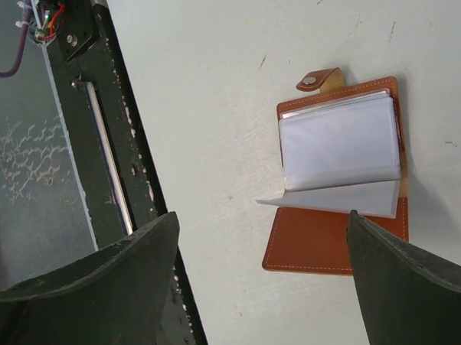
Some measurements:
Only counting the approach direction, the card holder at pixel 308,244 is forward of the fingertip plane by 4.1cm.
To line up with the card holder at pixel 308,244, the gripper must shift right.
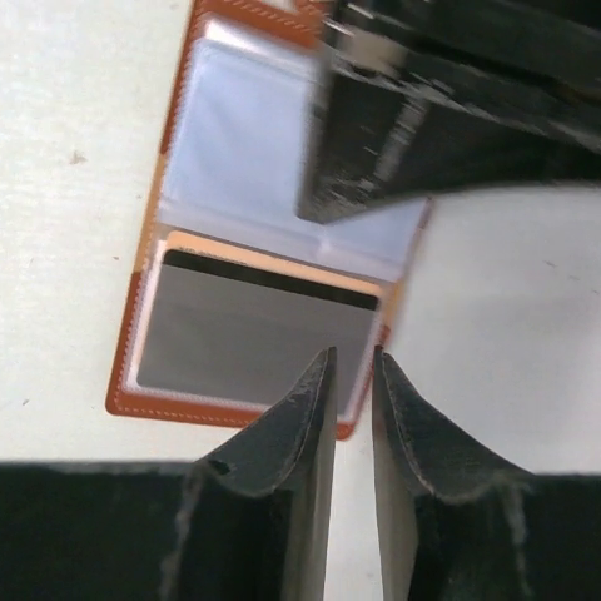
Only counting the approach direction, the card holder at pixel 263,287 is forward of the fingertip plane by 5.2cm.
To line up with the card holder at pixel 263,287, the gripper must shift left.
